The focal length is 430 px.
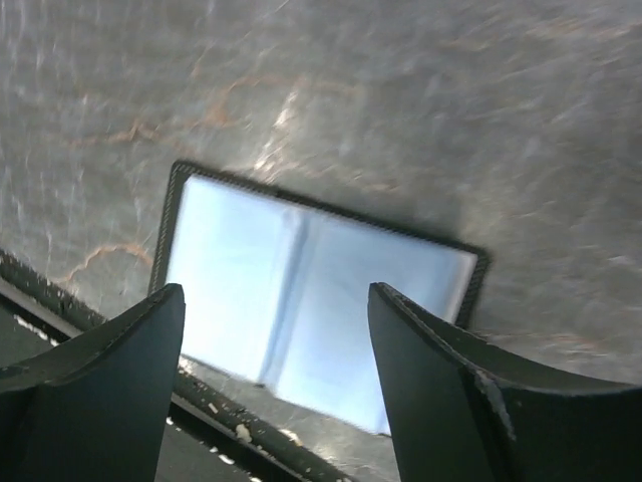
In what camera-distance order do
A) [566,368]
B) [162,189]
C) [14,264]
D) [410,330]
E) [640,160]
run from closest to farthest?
[410,330] → [640,160] → [566,368] → [162,189] → [14,264]

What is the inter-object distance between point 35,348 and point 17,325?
0.019 metres

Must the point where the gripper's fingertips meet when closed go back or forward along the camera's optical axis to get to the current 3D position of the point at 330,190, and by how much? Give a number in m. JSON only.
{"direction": "forward", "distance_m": 0.057}

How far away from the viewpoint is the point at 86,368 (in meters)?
0.075

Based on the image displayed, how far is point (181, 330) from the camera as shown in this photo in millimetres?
139

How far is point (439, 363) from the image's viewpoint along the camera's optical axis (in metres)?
0.087

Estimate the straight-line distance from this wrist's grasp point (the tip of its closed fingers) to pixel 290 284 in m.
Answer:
0.060

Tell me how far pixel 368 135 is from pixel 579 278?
108 mm

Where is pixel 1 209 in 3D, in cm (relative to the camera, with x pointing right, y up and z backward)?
(-19.4, 1.9, -24.5)

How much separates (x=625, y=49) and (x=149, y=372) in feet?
0.662

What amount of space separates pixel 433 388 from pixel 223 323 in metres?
0.149

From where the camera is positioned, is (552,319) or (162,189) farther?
(162,189)

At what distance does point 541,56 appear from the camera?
7.07 inches

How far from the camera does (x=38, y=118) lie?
0.749ft

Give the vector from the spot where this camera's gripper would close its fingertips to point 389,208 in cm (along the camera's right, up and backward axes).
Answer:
(4.6, 3.3, -5.3)

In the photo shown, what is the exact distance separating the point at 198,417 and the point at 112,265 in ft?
0.342

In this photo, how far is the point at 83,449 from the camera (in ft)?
0.229

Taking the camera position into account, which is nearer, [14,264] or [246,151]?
[246,151]

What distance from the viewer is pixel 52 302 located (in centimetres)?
25.6

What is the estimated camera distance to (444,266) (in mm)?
196

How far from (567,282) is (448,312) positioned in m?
0.050

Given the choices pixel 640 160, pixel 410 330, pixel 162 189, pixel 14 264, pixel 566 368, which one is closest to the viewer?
pixel 410 330

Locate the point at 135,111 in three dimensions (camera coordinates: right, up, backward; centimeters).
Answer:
(-9.6, 6.7, -21.6)

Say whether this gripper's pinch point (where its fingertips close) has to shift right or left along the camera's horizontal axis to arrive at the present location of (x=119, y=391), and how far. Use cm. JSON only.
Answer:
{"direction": "left", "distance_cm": 2.6}

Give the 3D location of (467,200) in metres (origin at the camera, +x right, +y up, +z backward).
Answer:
(0.063, 0.018, -0.195)

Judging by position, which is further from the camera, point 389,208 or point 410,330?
point 389,208

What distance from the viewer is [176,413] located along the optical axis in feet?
0.827
